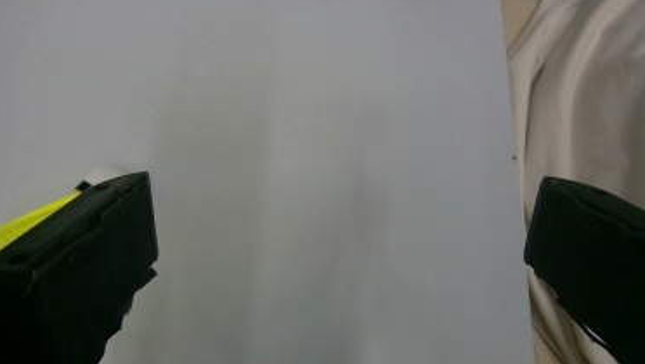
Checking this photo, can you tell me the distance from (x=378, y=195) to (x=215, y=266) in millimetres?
102

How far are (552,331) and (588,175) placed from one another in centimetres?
9.6

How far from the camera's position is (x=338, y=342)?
20.1 cm

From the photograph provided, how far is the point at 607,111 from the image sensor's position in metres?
0.235

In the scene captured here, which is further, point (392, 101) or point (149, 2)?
point (149, 2)

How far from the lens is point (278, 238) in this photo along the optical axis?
0.215 m

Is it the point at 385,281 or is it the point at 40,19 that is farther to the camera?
the point at 40,19

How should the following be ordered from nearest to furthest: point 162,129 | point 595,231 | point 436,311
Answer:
1. point 595,231
2. point 436,311
3. point 162,129

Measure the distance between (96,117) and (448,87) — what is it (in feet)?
0.741

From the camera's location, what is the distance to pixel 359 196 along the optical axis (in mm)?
221

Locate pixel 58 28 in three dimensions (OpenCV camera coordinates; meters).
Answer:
(-0.186, -0.108, 0.252)

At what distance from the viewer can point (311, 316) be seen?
20.4 centimetres

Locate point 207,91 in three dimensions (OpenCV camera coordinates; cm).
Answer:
(-7.5, -5.9, 23.9)

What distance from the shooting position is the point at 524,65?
0.262m

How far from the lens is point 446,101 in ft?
0.777

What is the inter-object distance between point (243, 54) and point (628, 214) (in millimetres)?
224

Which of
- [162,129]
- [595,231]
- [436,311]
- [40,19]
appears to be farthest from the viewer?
[40,19]

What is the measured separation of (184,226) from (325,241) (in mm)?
82

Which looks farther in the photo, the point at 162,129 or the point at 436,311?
the point at 162,129

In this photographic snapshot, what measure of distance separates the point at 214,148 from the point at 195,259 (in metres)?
0.067

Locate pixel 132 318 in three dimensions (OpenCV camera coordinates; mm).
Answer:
(-105, 75, 203)

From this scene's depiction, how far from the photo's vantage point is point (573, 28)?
26.8cm

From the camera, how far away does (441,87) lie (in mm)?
239
